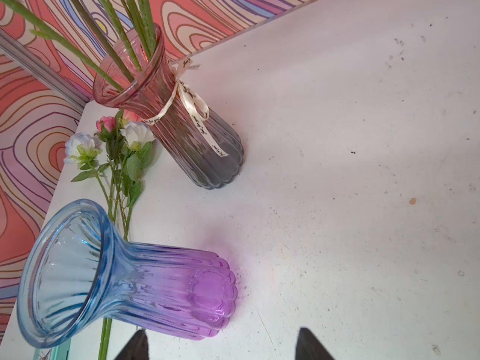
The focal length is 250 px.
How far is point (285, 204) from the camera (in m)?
0.352
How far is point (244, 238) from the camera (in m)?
0.365
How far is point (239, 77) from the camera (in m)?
0.493
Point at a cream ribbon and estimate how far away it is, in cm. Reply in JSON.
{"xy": [193, 103], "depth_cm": 29.1}
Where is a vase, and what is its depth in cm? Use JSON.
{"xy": [168, 289], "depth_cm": 24.0}
